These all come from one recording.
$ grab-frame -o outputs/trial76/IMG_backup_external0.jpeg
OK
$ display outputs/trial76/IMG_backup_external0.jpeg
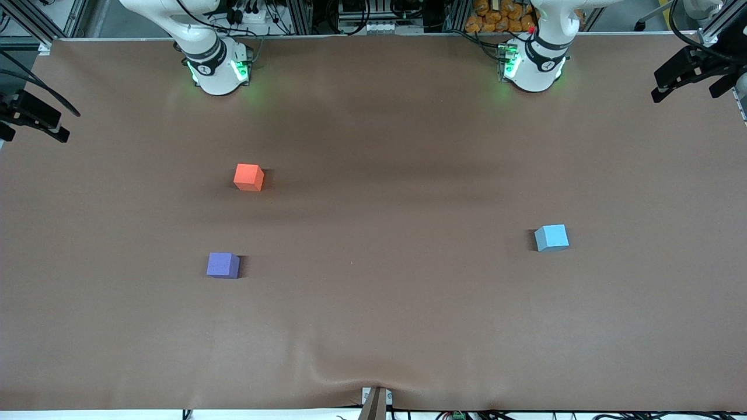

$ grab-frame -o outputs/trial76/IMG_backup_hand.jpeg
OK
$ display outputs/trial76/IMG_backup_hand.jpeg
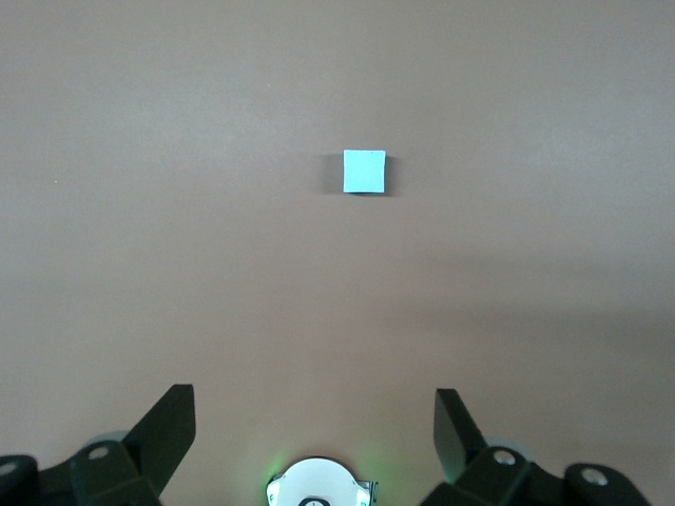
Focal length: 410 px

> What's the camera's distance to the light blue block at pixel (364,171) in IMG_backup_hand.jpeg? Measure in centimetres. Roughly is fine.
The light blue block at pixel (364,171) in IMG_backup_hand.jpeg sits 59cm from the camera.
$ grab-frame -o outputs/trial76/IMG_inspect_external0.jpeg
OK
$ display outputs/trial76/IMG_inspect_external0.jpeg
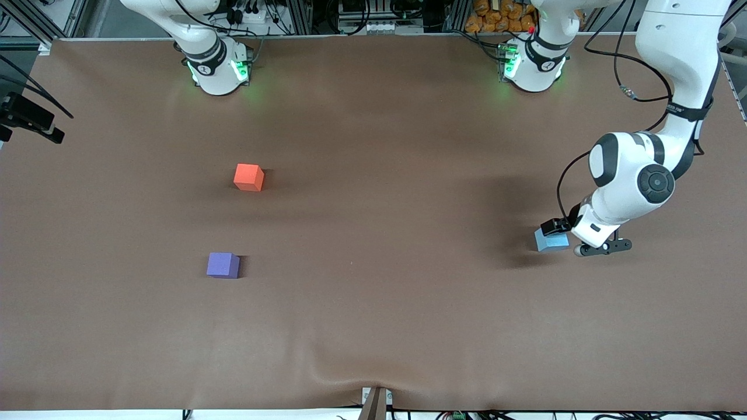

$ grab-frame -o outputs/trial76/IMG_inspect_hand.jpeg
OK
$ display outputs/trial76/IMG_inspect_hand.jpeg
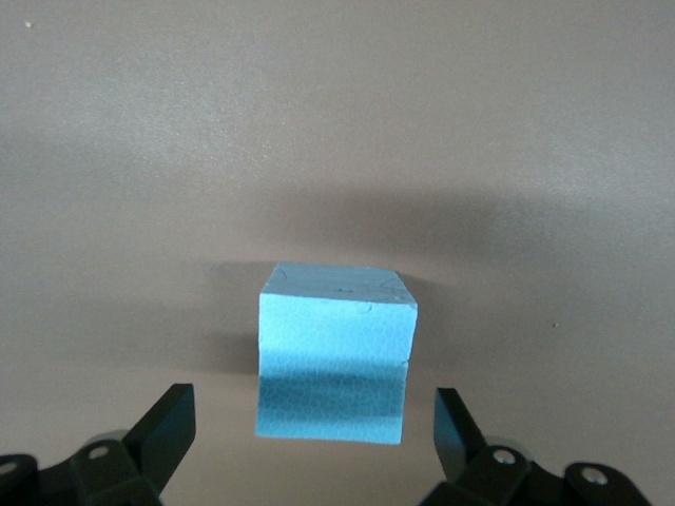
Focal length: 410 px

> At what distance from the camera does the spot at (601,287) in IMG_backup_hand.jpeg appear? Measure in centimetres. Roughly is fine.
The depth of the spot at (601,287) in IMG_backup_hand.jpeg is 67cm.
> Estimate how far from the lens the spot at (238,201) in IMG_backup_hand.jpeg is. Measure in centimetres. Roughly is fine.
The estimated depth of the spot at (238,201) in IMG_backup_hand.jpeg from the camera is 66cm.
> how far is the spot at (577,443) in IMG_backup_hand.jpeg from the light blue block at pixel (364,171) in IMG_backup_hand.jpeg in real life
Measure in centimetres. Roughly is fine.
distance from the light blue block at pixel (364,171) in IMG_backup_hand.jpeg to the spot at (577,443) in IMG_backup_hand.jpeg is roughly 61cm
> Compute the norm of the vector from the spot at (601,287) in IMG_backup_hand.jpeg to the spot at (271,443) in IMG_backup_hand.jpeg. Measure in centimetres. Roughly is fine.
Going straight from the spot at (601,287) in IMG_backup_hand.jpeg to the spot at (271,443) in IMG_backup_hand.jpeg covers 63cm.
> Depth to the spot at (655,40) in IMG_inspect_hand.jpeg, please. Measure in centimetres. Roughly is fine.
The spot at (655,40) in IMG_inspect_hand.jpeg has a depth from the camera of 19cm.
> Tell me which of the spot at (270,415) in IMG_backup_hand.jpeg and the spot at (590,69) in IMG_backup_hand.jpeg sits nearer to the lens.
Of the two, the spot at (270,415) in IMG_backup_hand.jpeg and the spot at (590,69) in IMG_backup_hand.jpeg, the one nearest the camera is the spot at (590,69) in IMG_backup_hand.jpeg.
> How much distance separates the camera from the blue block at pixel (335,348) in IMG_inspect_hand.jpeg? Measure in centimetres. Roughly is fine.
Relative to the camera, the blue block at pixel (335,348) in IMG_inspect_hand.jpeg sits at a depth of 16cm.
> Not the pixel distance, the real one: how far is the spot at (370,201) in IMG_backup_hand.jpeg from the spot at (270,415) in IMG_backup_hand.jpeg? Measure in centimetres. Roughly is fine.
The distance of the spot at (370,201) in IMG_backup_hand.jpeg from the spot at (270,415) in IMG_backup_hand.jpeg is about 42cm.
